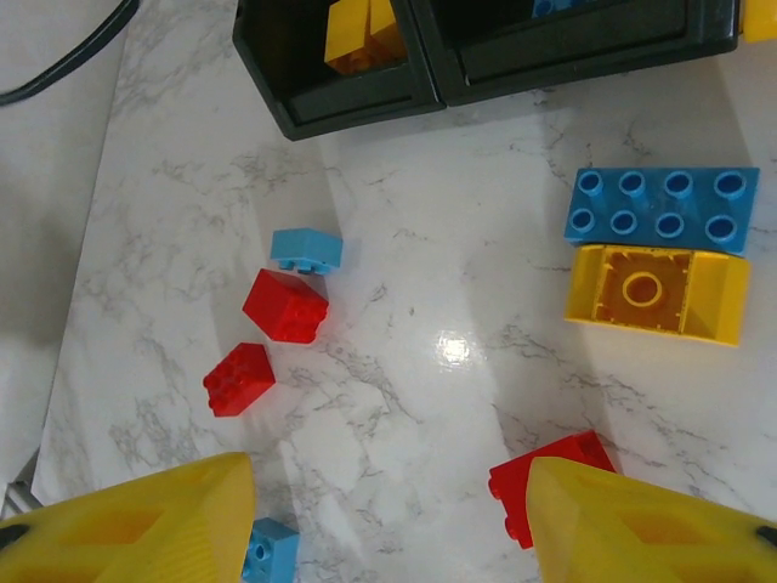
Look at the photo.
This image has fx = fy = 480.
- If the red cube-like brick seen at [285, 304] stays put, which way does the blue eight-stud brick seen at [662, 209] go to reach it, right or left?
= left
- Moving the small blue brick seen at [306, 250] horizontally to reach the blue eight-stud brick seen at [662, 209]: right or left?
= right
- Determine if the yellow brick seen at [656, 292] sits right or left of the small blue brick seen at [306, 250] in the picture.
= right
- Quick one: is the blue eight-stud brick seen at [662, 209] farther from the lens than the red cube-like brick seen at [285, 304], or closer?
= closer
